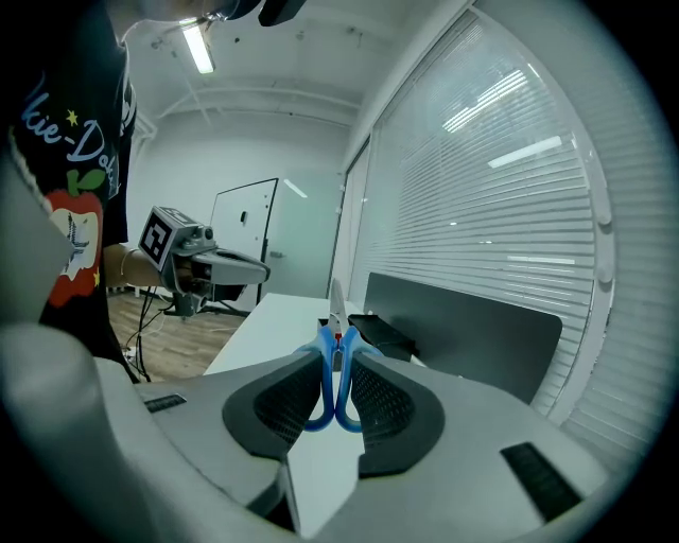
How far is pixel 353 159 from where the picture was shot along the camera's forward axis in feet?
5.844

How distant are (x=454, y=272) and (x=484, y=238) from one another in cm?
12.9

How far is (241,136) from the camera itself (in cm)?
190.2

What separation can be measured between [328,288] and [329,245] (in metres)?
0.588

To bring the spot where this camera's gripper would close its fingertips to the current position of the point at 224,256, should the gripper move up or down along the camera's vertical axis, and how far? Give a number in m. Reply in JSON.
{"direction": "up", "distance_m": 0.074}

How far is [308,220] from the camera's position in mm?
2096

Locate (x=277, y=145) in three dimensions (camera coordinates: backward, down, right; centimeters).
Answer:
(-201.0, -190.8, -95.6)

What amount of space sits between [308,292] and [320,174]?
168.7 centimetres

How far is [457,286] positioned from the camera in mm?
395

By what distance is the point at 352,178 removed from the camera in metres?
1.893

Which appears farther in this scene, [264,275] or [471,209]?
[471,209]

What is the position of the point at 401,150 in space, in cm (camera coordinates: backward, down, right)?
(-76.5, -69.2, 35.8)

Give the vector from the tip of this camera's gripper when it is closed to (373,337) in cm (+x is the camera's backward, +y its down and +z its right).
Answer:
(-35.0, 15.4, 11.1)

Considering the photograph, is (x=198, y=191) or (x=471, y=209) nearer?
(x=471, y=209)

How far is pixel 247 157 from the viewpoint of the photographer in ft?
6.385

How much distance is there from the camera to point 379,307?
2.376ft

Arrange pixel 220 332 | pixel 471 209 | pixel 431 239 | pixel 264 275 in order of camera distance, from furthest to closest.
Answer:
pixel 220 332
pixel 431 239
pixel 471 209
pixel 264 275

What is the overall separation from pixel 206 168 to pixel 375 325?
3179mm

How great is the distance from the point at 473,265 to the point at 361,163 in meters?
1.789

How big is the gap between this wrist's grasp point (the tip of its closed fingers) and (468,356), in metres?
0.382

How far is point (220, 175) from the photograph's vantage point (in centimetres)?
189.6

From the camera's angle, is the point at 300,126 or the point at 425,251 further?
the point at 300,126

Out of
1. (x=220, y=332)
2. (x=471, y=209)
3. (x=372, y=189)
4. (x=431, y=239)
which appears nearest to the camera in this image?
(x=471, y=209)

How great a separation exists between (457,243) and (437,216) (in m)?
0.141

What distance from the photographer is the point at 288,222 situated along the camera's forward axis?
207.3cm

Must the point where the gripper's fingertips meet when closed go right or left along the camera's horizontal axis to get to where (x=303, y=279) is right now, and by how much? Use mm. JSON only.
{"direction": "left", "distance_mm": 475}

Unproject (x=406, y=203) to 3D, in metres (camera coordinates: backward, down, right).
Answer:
(-0.695, -0.316, 0.319)
